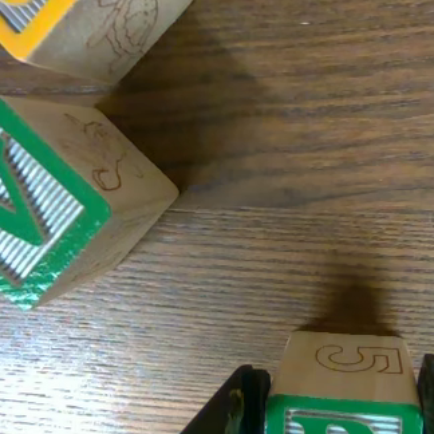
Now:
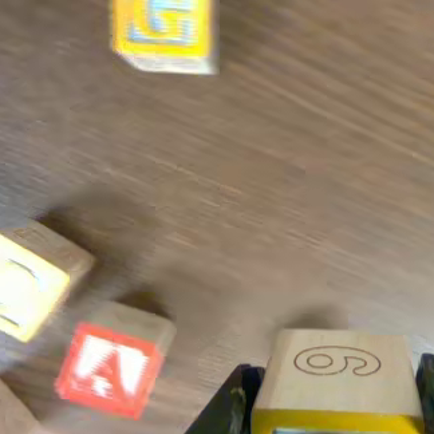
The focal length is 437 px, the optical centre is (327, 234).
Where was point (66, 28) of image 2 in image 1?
out of view
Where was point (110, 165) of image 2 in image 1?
out of view
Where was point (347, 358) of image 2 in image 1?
moved
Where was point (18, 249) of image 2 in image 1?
out of view
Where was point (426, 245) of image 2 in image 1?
out of view
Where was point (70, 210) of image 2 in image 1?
out of view
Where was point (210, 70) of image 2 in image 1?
out of view
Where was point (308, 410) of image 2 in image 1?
moved
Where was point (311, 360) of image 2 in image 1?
moved
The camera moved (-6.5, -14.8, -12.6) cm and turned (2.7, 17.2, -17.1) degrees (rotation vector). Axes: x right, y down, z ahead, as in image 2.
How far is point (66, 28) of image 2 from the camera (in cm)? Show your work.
Same point in image 1: out of view, so can't triangulate
Estimated depth ~ 17.2 cm
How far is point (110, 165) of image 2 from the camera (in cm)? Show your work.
Same point in image 1: out of view, so can't triangulate
Estimated depth ~ 18.2 cm
